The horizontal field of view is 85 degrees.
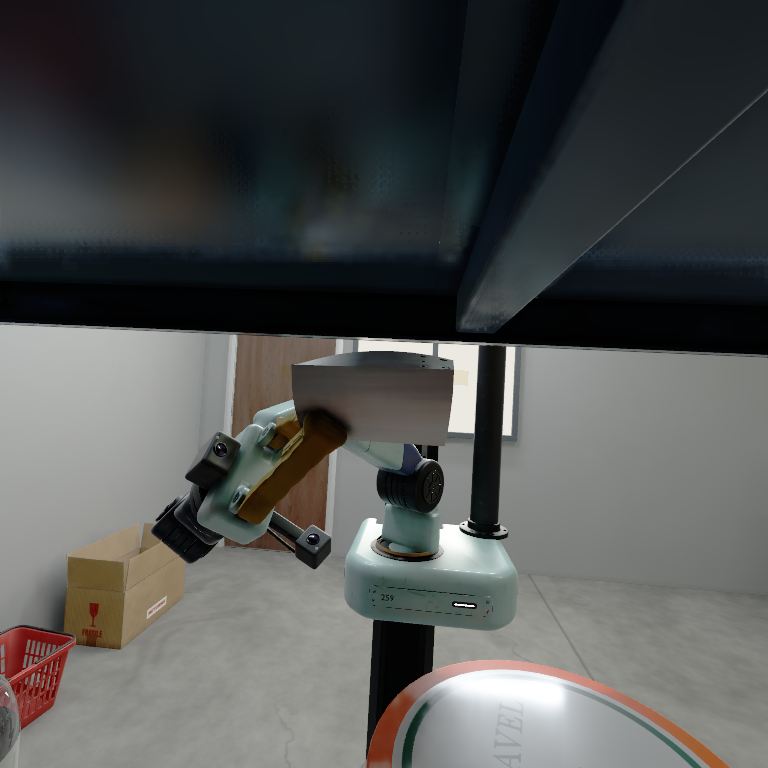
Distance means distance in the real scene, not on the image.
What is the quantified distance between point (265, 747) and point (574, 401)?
2.647m

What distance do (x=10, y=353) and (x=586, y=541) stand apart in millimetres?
3488

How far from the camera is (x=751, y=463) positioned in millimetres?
2917

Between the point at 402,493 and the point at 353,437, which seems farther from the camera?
the point at 402,493

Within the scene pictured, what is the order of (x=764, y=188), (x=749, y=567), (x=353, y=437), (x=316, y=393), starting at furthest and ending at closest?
(x=749, y=567), (x=353, y=437), (x=316, y=393), (x=764, y=188)

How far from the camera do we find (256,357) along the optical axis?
128.23 inches

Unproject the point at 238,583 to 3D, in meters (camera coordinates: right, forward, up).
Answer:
(-0.915, 2.632, -1.254)

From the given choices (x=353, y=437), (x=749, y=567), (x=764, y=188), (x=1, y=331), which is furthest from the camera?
(x=749, y=567)

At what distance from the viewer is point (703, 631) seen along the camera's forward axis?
2.360 meters

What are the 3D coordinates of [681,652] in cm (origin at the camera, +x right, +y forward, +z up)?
(152.2, 214.2, -137.4)

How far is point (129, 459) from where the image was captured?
249.8 centimetres

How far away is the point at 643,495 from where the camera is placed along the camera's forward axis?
2.972 metres

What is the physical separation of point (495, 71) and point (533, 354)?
3189 millimetres

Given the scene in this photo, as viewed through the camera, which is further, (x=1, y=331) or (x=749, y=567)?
(x=749, y=567)

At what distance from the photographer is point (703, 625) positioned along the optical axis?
2427 millimetres

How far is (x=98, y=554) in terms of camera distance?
7.028 feet

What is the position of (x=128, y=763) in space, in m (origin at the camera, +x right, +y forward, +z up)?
(-0.823, 1.348, -1.222)

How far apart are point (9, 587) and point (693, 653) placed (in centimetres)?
324.4

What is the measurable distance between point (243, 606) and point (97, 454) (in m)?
1.155

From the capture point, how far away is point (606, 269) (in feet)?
0.598

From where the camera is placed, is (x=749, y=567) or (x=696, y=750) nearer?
(x=696, y=750)

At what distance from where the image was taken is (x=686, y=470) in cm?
295.3

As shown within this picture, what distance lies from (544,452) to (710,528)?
123.3cm
